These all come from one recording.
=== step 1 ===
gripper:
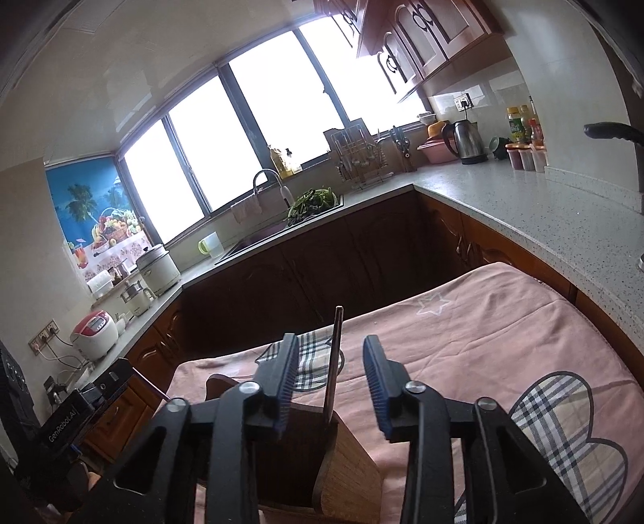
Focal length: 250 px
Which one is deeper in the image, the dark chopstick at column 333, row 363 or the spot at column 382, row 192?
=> the spot at column 382, row 192
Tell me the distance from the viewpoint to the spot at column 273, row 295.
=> around 1.33 m
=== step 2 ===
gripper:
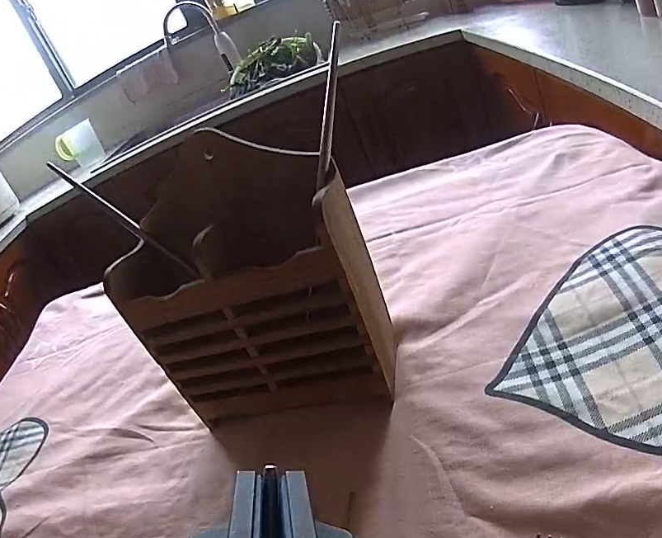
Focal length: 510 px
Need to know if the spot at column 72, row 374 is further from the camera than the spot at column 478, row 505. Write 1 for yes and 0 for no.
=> 1
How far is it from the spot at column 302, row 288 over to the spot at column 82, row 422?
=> around 0.28 m
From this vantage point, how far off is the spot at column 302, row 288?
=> around 0.27 m
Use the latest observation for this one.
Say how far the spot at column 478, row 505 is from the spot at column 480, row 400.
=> around 0.07 m
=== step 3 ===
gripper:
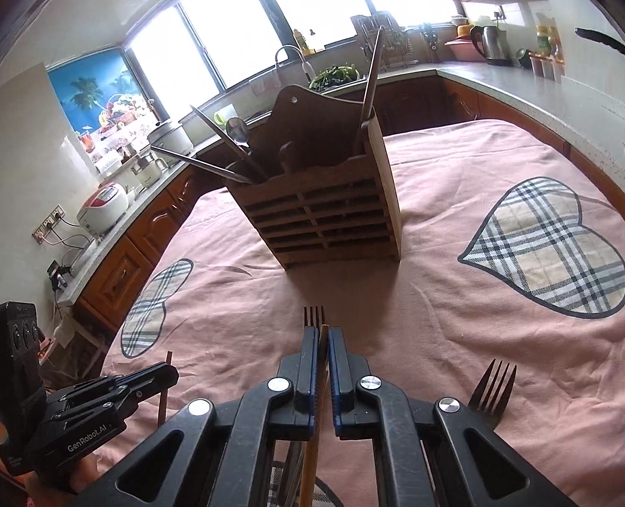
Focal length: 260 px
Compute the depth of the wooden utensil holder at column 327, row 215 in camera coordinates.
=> around 0.23 m
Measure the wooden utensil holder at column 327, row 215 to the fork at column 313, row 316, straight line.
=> around 0.09 m
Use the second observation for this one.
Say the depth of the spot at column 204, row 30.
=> around 1.64 m
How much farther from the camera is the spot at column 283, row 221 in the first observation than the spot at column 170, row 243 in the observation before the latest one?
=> 1.18 m
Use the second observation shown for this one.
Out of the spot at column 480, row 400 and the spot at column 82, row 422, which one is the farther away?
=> the spot at column 82, row 422
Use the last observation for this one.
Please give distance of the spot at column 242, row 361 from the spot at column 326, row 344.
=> around 0.15 m
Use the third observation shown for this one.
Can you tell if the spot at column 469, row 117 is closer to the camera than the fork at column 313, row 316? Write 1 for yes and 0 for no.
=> 0
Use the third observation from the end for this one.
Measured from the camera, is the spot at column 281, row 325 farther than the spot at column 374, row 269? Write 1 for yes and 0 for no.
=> 1
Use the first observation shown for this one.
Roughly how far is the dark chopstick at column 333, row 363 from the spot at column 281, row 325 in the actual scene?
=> around 1.36 m
